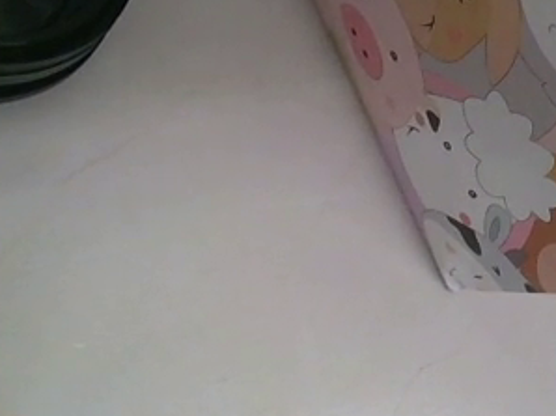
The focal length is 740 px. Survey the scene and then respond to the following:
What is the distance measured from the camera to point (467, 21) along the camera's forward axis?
20.6 cm

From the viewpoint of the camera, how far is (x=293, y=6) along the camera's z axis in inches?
11.42

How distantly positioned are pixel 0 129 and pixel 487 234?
6.56 inches

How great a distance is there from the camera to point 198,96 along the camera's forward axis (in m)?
0.28

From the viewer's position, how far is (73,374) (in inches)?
10.01

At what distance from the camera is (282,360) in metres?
0.28

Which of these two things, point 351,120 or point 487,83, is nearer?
point 487,83

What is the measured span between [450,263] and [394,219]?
2.9 cm

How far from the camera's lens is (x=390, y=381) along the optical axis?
291 mm

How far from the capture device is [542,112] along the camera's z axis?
0.643 feet

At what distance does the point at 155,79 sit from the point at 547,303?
0.634 feet

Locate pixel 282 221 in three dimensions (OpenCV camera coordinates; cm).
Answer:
(0.2, 0.5, 28.2)

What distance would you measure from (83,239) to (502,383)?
18.1cm

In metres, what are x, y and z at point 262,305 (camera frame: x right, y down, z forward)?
(-0.005, 0.036, 0.277)

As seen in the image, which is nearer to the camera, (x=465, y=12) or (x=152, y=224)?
(x=465, y=12)

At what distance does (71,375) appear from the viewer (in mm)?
254

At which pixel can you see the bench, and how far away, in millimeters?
(260,362), 275 millimeters

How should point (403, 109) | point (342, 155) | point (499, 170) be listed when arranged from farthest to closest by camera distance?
point (342, 155), point (403, 109), point (499, 170)
